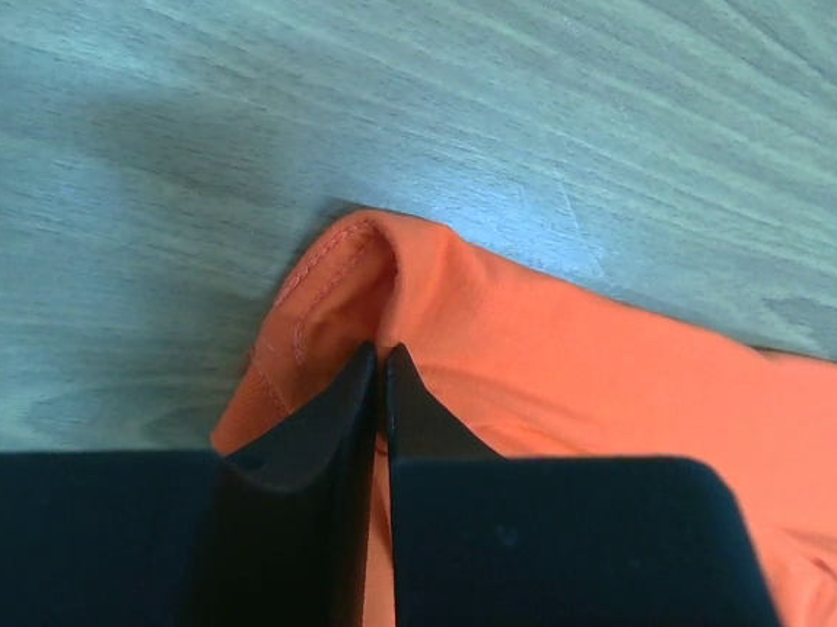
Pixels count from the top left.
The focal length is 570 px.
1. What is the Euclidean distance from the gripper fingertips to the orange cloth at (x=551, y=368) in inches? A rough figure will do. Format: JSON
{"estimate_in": 2}
